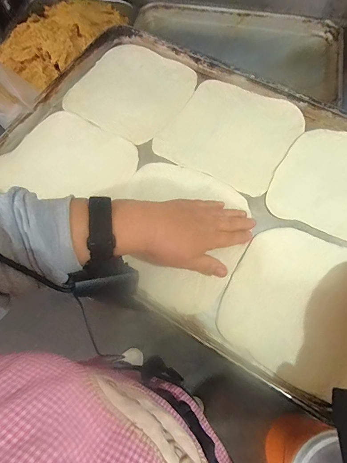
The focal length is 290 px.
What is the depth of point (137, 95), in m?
0.497
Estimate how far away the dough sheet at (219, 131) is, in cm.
46.2
